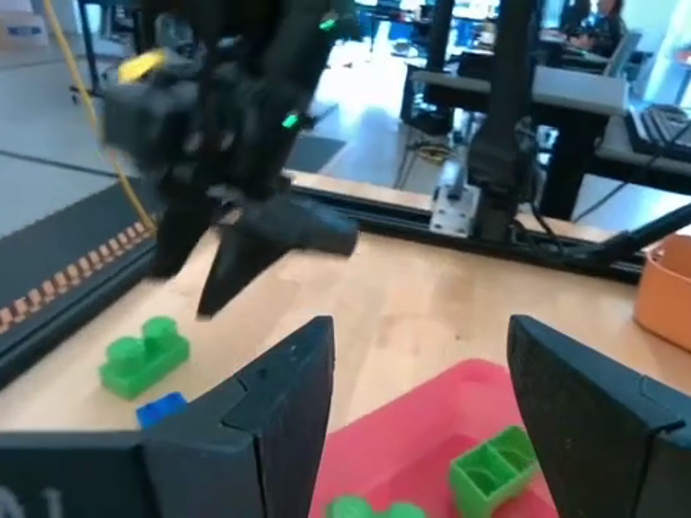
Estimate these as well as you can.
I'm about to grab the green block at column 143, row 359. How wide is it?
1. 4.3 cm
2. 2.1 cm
1.
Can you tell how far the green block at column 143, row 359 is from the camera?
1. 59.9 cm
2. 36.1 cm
2.
